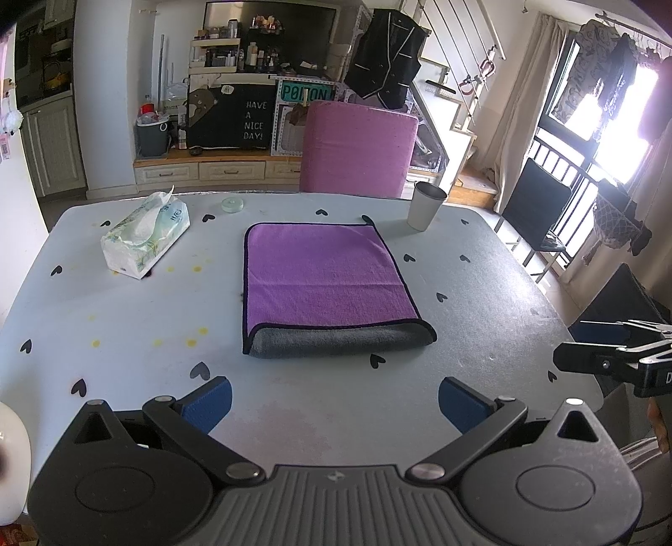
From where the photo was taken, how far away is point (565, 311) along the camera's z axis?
1.98m

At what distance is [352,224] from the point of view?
0.69m

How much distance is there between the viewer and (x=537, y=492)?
1.79 inches

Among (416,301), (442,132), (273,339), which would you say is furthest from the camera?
(442,132)

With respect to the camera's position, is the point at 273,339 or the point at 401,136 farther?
the point at 401,136

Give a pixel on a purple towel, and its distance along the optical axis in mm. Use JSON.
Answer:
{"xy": [323, 278], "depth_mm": 560}

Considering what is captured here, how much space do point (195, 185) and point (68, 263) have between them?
1823mm

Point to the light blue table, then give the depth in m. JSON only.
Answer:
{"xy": [126, 319], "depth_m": 0.420}

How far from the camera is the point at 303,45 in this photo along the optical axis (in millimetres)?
1722

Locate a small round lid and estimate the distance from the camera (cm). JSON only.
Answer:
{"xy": [232, 204], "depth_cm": 65.1}

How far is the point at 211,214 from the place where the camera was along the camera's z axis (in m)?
0.63

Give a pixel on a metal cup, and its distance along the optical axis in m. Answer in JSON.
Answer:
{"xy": [424, 206], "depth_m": 0.686}

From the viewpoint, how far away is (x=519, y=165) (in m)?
2.45

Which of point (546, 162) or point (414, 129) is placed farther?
point (546, 162)

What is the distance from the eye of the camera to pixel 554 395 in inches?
18.87

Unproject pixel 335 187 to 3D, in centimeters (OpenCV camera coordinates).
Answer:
(0.2, -80.5, 203.1)

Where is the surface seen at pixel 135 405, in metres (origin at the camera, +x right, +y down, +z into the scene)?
(-0.264, 0.130, 0.339)

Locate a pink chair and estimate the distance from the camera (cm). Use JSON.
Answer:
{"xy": [356, 149], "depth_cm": 187.4}

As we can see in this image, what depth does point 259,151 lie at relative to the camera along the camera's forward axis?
6.684 feet

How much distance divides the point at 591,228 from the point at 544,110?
1.22 meters

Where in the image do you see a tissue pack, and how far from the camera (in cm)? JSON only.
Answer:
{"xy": [144, 239], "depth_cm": 46.1}

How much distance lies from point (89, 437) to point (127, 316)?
43.9 cm

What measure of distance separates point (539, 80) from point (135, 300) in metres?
3.41
